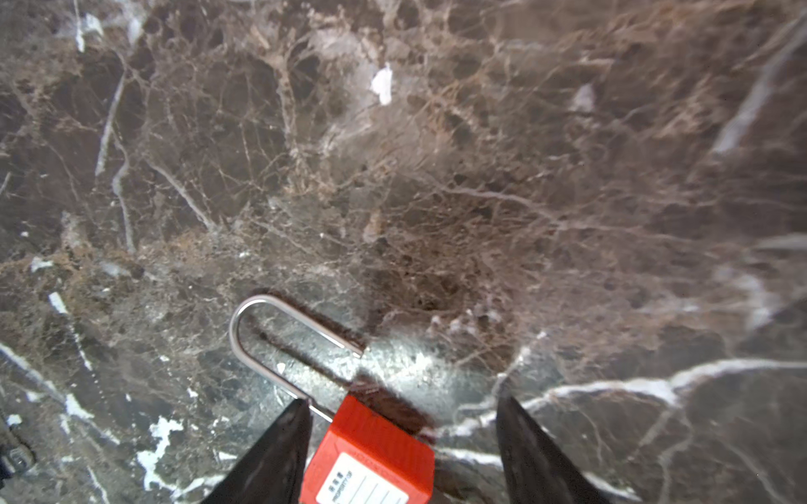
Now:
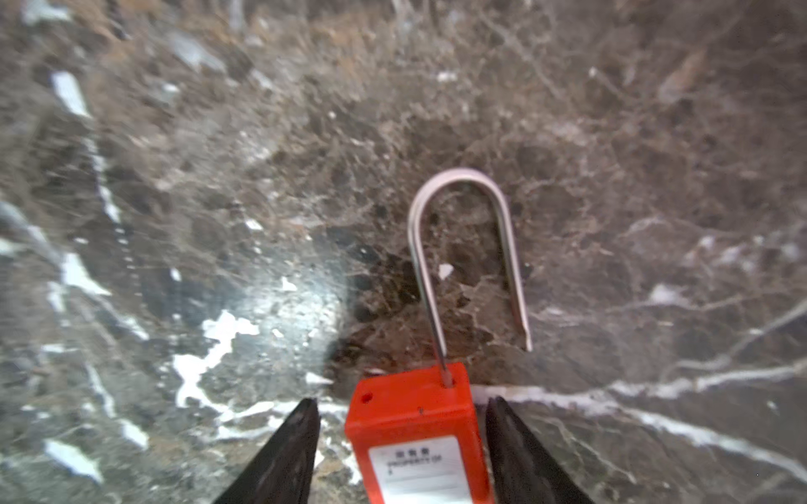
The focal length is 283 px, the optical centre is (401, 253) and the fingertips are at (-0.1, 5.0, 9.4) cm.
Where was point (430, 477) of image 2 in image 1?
out of view
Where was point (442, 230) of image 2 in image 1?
[271, 341]
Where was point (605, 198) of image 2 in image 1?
[359, 304]
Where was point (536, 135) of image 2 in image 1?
[304, 275]
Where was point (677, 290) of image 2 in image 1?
[433, 355]
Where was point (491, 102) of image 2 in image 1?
[273, 263]
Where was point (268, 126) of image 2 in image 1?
[159, 300]
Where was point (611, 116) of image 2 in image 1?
[342, 257]
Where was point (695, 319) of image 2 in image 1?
[454, 372]
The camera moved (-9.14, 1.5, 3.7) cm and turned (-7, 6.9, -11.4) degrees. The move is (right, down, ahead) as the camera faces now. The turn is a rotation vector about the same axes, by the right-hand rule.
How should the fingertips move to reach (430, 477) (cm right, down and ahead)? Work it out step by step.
Same point in image 1: out of view, so can't triangulate
Depth by eye ≈ 8.5 cm
Right of the camera ≈ 0.9 cm
Down from the camera ≈ 6.3 cm
From the fingertips = (right, down, depth) − fingertips = (0.9, 6.3, 8.5) − (-0.1, 5.0, 9.4) = (1.0, 1.3, -0.9) cm
Between the fingers? yes
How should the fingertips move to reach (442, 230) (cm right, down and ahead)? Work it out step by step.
Same point in image 1: (271, 341)
Lens distortion: small
With the camera's turn undone = (271, 341) rotated by (7, -6.9, 11.4) degrees = (219, 277)
Disparity in x = 219 − 442 = -223 px
Pixels from centre = 219 − 401 = -182 px
Depth = (focal length × move right − pixels from centre × move ahead) ÷ disparity = (283 × (-9.14) − (-182) × 3.7) ÷ (-223) = (-2586.62 − (-673.4)) ÷ (-223) = -1913.22 ÷ (-223) = 8.6 cm
Right of the camera = (x − centre x) × depth ÷ focal length = (442 − 401) × 8.6 ÷ 283 = 1.2 cm
Down from the camera = (y − centre y) × depth ÷ focal length = (230 − 253) × 8.6 ÷ 283 = -0.7 cm
From the fingertips = (right, down, depth) − fingertips = (1.2, -0.7, 8.6) − (-0.1, 5.0, 9.4) = (1.3, -5.7, -0.8) cm
Between the fingers? no
